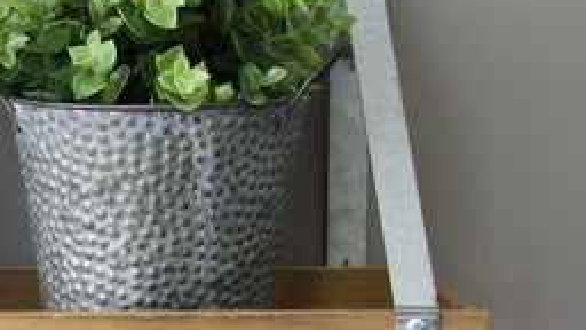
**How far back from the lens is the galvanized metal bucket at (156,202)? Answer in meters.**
approximately 1.340 m

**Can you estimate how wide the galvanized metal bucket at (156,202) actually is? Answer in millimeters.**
approximately 121 mm

